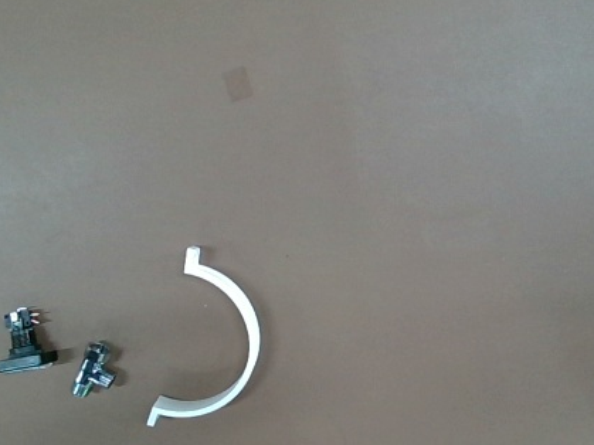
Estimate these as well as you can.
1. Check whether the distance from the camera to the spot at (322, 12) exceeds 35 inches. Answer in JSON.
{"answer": false}
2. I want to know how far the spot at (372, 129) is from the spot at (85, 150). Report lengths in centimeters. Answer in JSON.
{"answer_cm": 28.6}
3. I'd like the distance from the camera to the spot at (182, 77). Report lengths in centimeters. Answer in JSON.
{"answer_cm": 55.2}
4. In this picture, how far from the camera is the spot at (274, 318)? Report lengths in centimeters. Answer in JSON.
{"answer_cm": 56.2}
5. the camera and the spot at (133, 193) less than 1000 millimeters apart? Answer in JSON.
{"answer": true}
